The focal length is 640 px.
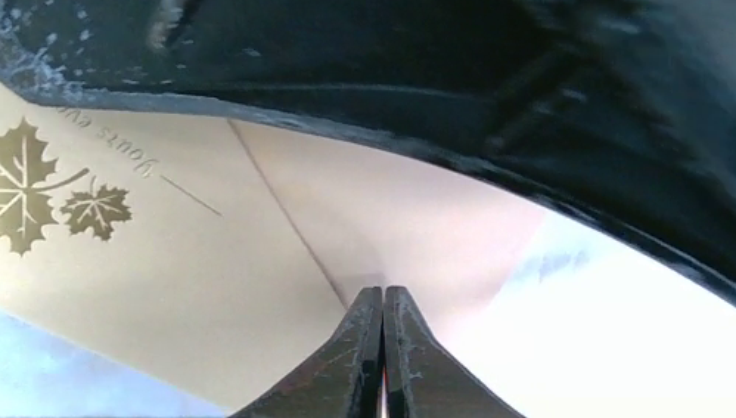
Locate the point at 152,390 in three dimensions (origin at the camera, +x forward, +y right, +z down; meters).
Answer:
(0.138, -0.046, 0.039)

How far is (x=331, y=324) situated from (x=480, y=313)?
0.157 feet

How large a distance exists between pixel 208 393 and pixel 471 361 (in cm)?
7.6

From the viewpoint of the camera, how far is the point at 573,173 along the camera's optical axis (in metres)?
0.070

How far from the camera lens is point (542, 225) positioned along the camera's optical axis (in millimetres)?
186

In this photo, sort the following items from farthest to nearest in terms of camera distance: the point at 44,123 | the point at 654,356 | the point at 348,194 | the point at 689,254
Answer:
the point at 654,356 → the point at 348,194 → the point at 44,123 → the point at 689,254

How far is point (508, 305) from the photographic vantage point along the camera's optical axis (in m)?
0.186

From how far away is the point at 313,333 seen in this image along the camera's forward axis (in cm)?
15.4

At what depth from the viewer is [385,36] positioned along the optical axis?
0.074 m

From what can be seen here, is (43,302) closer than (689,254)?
No

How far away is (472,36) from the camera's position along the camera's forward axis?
70 millimetres

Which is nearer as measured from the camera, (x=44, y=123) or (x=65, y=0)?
(x=65, y=0)

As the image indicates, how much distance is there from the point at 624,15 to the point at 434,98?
0.037 meters

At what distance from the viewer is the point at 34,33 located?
3.66 inches

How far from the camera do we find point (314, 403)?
0.081 m

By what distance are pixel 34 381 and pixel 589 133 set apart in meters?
0.114

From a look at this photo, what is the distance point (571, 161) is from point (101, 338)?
0.335 feet

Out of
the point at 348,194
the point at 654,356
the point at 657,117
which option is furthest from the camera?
the point at 654,356

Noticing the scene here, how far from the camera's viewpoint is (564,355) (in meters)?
0.204

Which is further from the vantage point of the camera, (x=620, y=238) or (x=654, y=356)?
(x=654, y=356)

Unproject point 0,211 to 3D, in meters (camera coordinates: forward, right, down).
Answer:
(0.116, -0.065, 0.001)

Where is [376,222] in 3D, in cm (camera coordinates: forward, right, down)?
(15.7, 0.2, 0.3)
